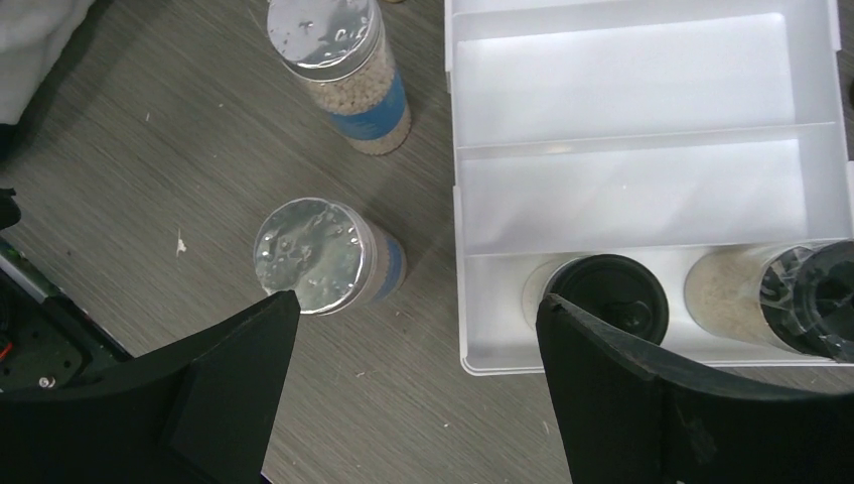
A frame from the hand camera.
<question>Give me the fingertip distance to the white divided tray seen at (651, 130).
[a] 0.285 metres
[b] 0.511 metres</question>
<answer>[a]</answer>
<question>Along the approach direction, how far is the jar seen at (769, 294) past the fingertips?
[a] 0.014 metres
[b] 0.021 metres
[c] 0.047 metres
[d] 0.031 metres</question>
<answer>[c]</answer>
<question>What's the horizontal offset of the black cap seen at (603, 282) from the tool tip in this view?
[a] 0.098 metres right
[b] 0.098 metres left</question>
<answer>[a]</answer>
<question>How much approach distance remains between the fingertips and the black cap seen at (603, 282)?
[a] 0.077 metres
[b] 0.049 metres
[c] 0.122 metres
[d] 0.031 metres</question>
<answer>[b]</answer>
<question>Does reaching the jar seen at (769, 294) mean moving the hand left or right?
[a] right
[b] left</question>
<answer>[a]</answer>
